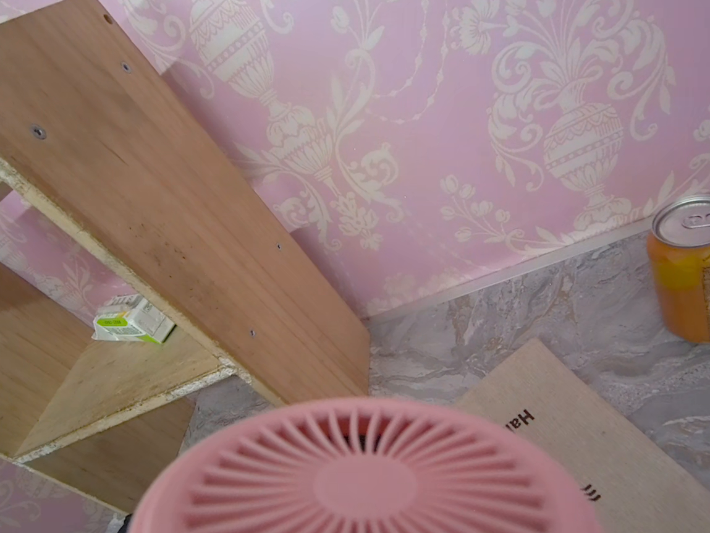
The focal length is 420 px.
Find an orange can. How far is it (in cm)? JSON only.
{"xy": [702, 270], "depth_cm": 31.3}
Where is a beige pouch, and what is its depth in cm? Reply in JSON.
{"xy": [630, 507], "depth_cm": 32.8}
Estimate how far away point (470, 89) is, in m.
0.434
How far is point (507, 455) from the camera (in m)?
0.080
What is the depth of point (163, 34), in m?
0.435
